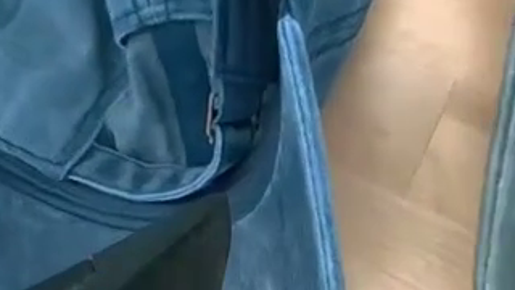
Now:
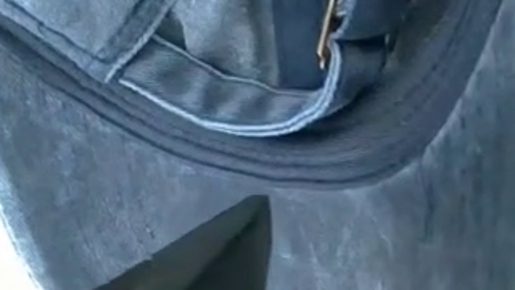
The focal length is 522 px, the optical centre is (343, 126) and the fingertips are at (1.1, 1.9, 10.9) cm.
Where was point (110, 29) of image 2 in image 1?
[62, 142]
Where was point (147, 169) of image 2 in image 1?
[91, 242]
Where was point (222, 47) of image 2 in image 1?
[144, 145]
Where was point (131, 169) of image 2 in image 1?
[78, 245]
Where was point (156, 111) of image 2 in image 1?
[96, 196]
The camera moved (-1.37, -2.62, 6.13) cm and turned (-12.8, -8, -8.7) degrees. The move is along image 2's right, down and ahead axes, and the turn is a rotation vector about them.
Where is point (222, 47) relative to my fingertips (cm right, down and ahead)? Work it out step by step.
In image 1: (144, 145)
Lens distortion: small
Corrected for the turn = (144, 145) rotated by (12.8, 8, 8.7) degrees = (228, 5)
Shift in y = 5 - 47 = -42 px
Pixels from centre = 5 - 126 = -121 px
Depth = (focal length · move down - pixels from centre · move ahead) / shift = (522 · (-2.62) - (-121) · 6.13) / (-42) = (-1367.64 - (-741.73)) / (-42) = -625.91 / (-42) = 14.9 cm
Right of the camera = (x - centre x) · depth / focal length = (222 - 343) · 14.9 / 522 = -3.5 cm
Down from the camera = (y - centre y) · depth / focal length = (47 - 126) · 14.9 / 522 = -2.3 cm
Offset = (right, down, depth) - fingertips = (-3.5, -2.3, 14.9) - (1.1, 1.9, 10.9) = (-4.6, -4.2, 4.0) cm
Would closing now pinch that exact spot? no
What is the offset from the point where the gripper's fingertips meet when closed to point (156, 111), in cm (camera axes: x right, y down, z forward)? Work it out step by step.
In image 1: (96, 196)
Lens distortion: small
Corrected for the turn = (96, 196) rotated by (12.8, 8, 8.7) degrees = (181, 48)
Shift in y = 48 - 111 = -63 px
Pixels from centre = 48 - 126 = -78 px
Depth = (focal length · move down - pixels from centre · move ahead) / shift = (522 · (-2.62) - (-78) · 6.13) / (-63) = (-1367.64 - (-478.14)) / (-63) = -889.5 / (-63) = 14.1 cm
Right of the camera = (x - centre x) · depth / focal length = (156 - 343) · 14.1 / 522 = -5.1 cm
Down from the camera = (y - centre y) · depth / focal length = (111 - 126) · 14.1 / 522 = -0.4 cm
Offset = (right, down, depth) - fingertips = (-5.1, -0.4, 14.1) - (1.1, 1.9, 10.9) = (-6.2, -2.3, 3.2) cm
Would closing now pinch that exact spot? no
